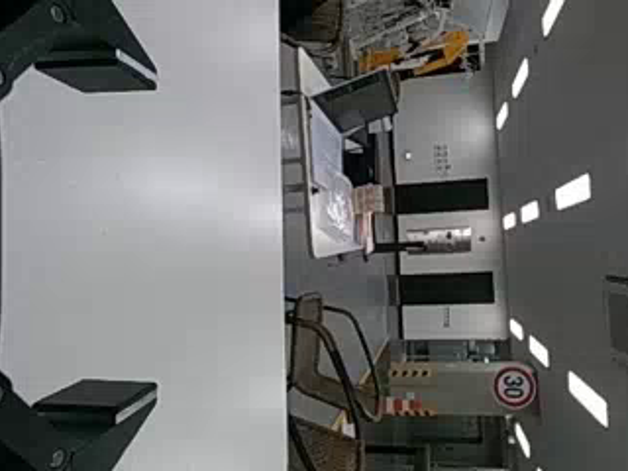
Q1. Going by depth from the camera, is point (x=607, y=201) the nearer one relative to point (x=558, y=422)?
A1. yep

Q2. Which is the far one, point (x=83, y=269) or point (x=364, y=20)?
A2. point (x=364, y=20)

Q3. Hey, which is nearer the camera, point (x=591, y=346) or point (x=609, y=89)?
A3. point (x=609, y=89)

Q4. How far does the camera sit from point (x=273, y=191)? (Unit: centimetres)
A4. 64

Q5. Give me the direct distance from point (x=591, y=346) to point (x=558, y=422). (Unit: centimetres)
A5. 208

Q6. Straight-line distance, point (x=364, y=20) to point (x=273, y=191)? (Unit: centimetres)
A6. 501

